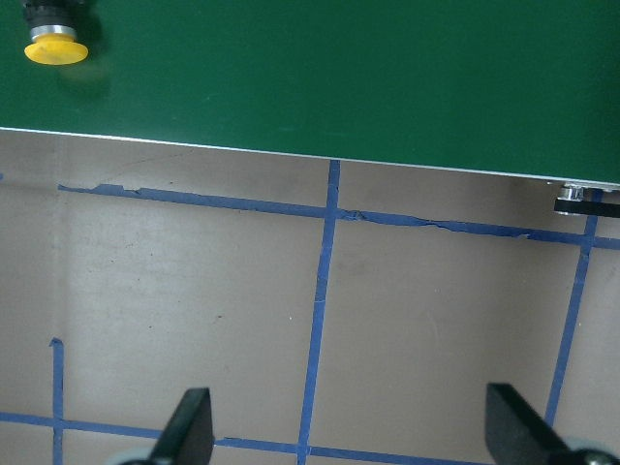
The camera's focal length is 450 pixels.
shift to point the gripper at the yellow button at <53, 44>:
7.4 inches left / 6.8 inches up
